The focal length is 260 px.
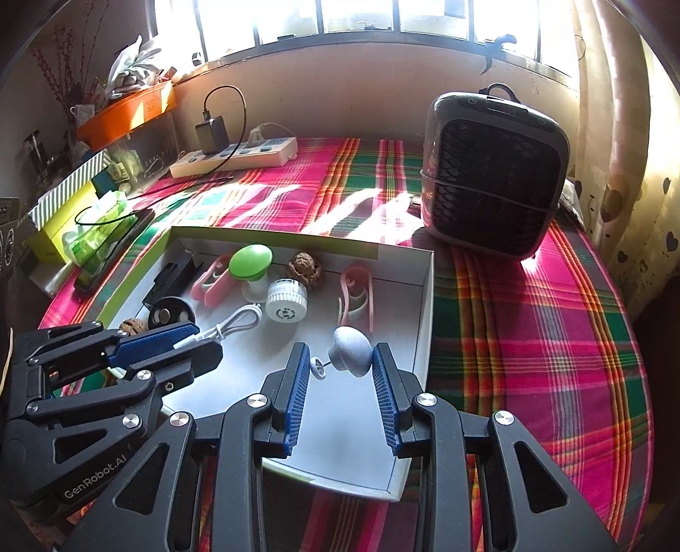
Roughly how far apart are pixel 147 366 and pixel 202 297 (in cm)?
10.4

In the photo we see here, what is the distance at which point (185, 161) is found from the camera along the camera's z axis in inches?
15.54

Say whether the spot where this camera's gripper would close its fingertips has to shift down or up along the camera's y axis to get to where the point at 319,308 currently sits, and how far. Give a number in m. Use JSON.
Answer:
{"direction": "up", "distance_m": 0.020}

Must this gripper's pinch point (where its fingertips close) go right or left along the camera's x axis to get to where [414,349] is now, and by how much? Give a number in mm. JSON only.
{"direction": "right", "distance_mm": 47}

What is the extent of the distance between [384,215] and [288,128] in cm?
36.3

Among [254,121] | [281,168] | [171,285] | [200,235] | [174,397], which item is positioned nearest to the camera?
[174,397]

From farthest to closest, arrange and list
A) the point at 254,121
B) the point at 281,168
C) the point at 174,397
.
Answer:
the point at 254,121 > the point at 281,168 > the point at 174,397

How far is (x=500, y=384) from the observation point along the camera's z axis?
133 mm

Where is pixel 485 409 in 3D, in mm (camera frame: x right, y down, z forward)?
(88, 75, 125)

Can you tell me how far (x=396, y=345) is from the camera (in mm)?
158

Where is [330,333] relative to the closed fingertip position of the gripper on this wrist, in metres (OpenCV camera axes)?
(-0.006, -0.005, 0.039)

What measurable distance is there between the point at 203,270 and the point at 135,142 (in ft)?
1.501

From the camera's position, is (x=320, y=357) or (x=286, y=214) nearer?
(x=320, y=357)

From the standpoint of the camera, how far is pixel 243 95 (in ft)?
1.382

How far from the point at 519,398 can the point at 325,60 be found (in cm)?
55.3

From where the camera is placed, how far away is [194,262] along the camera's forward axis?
0.209 metres

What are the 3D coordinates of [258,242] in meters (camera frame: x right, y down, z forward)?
(-0.064, -0.034, 0.201)

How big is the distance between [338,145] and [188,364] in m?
0.411

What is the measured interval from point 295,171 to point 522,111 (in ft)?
0.970

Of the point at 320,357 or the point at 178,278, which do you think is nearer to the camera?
the point at 320,357

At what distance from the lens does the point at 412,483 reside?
104mm

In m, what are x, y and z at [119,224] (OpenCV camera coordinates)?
(-0.344, -0.095, 0.296)

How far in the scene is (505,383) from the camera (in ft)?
0.435

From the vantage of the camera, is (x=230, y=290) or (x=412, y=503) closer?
(x=412, y=503)

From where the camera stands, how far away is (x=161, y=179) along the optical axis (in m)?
0.429

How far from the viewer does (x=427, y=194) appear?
0.635 ft

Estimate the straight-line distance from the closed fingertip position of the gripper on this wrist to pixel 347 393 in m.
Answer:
0.029
